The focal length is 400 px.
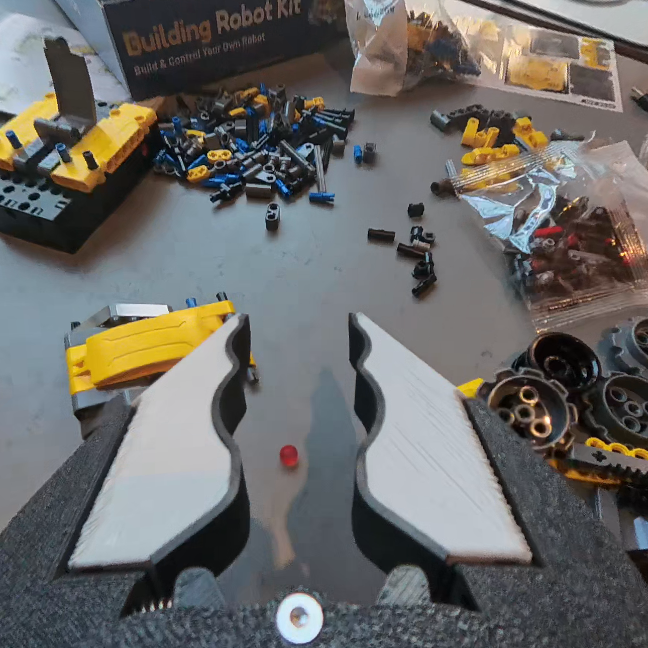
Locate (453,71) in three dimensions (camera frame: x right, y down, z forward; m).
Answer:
(0.101, -0.198, 0.349)

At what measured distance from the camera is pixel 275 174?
26.9 centimetres

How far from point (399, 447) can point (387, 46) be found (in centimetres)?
32.9

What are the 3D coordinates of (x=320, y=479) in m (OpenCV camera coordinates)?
(-0.002, 0.066, 0.165)

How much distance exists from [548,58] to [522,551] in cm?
45.9

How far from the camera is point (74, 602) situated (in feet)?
0.168

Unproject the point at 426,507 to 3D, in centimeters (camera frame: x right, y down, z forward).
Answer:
(1.8, 3.3, 6.9)

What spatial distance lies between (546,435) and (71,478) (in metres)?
0.165

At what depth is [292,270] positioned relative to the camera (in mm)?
231

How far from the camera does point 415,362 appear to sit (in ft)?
0.361

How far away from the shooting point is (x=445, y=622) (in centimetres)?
4.9

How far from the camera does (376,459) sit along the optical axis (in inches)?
3.08

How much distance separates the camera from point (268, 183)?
0.262m

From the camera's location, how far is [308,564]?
0.146 metres

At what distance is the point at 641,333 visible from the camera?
0.208 m
